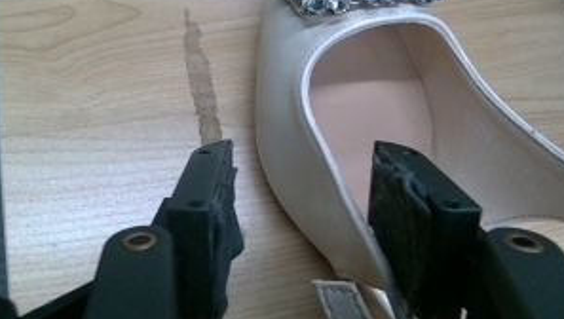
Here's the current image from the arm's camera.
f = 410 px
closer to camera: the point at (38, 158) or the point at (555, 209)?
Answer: point at (555, 209)
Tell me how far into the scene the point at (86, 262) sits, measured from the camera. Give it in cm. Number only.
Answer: 13.4
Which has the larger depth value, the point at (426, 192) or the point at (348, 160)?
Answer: point at (348, 160)
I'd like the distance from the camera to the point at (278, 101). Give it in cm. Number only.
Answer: 13.2
